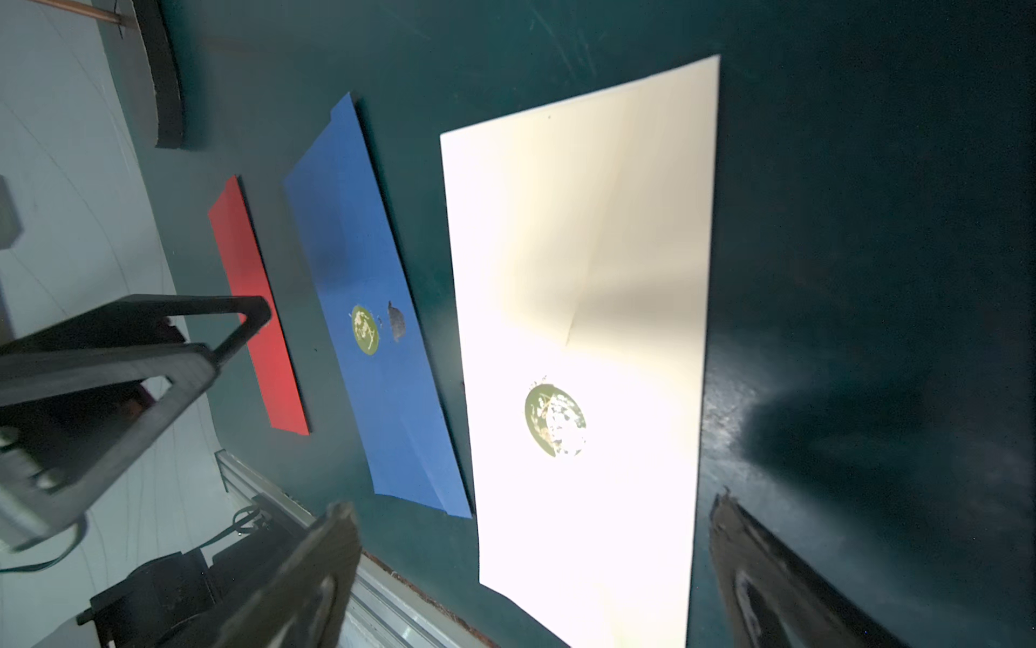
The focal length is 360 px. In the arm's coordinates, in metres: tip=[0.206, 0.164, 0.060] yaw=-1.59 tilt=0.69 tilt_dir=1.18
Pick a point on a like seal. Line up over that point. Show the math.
Like seal: pixel (554, 420)
Going straight down, the gripper lands at: (614, 437)
Gap right in the image ≈ -0.026 m
Gap up in the image ≈ -0.002 m
Image right, in the arm's axes = (cos(yaw), sin(yaw)) = (cos(-1.59), sin(-1.59)) = (-0.019, -1.000)
Image up, in the arm's axes = (-sin(yaw), cos(yaw)) = (1.000, -0.019)
Move = gap right · image right + gap up · image up = -0.026 · (-0.019, -1.000) + (-0.002) · (1.000, -0.019) = (-0.002, 0.026) m
Goal = tip + move = (0.206, 0.164) + (-0.002, 0.026) = (0.204, 0.190) m
Length of the move = √((-0.002)² + 0.026²) = 0.026 m
Lined up to begin with (within 0.02 m)? 0.026 ≥ 0.02, so no
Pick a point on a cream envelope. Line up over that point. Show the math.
Cream envelope: pixel (583, 252)
Going straight down, the gripper lands at: (614, 437)
Gap right in the image ≈ -0.014 m
Gap up in the image ≈ 0.063 m
Image right, in the arm's axes = (cos(yaw), sin(yaw)) = (cos(-1.59), sin(-1.59)) = (-0.019, -1.000)
Image up, in the arm's axes = (-sin(yaw), cos(yaw)) = (1.000, -0.019)
Move = gap right · image right + gap up · image up = -0.014 · (-0.019, -1.000) + 0.063 · (1.000, -0.019) = (0.063, 0.013) m
Goal = tip + move = (0.206, 0.164) + (0.063, 0.013) = (0.269, 0.177) m
Length of the move = √(0.063² + 0.013²) = 0.064 m
Lined up to begin with (within 0.02 m)? 0.064 ≥ 0.02, so no
